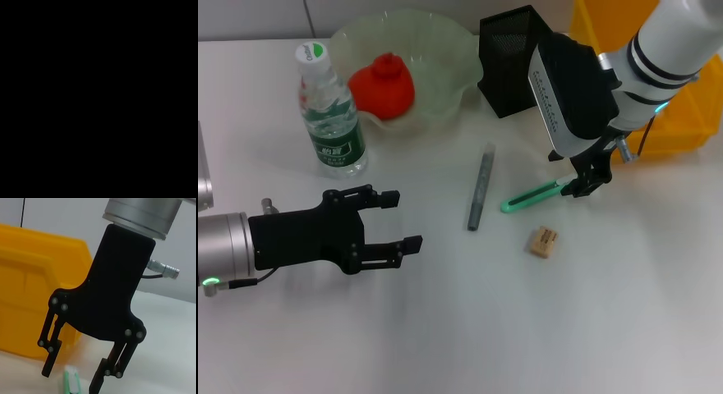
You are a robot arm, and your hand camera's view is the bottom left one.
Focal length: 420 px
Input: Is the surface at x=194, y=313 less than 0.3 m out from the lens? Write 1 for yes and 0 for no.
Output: 0
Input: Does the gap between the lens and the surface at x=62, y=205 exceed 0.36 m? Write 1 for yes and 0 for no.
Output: 1
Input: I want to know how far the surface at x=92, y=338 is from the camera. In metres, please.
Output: 0.549
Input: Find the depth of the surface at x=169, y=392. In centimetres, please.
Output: 44.9
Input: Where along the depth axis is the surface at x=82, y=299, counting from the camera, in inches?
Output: 12.9
